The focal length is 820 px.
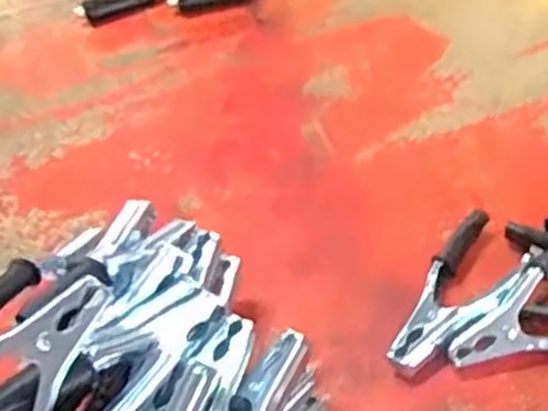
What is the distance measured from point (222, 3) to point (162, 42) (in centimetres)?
8.1

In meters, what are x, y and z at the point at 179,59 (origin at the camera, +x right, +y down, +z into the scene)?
(-0.089, -0.143, 0.860)

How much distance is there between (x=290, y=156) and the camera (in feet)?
2.451

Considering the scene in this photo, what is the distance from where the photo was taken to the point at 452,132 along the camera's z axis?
0.739m

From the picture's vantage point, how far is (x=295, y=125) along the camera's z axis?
776 mm

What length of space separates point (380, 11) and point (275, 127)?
0.199 meters

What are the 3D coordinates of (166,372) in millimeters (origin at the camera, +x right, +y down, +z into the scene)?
(-61, 98, 491)

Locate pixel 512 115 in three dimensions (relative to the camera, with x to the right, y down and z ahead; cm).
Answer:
(21.7, -8.4, 73.7)

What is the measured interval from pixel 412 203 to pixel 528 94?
182mm

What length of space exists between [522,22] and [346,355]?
429 mm

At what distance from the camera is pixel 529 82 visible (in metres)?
0.775

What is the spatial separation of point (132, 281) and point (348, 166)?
24.2 cm

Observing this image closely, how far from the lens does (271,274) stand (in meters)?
0.656

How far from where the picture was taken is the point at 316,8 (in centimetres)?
89.7

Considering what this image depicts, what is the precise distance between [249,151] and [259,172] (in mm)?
26

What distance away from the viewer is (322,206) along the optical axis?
703mm

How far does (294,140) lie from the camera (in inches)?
29.98

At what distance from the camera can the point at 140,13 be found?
0.914 meters
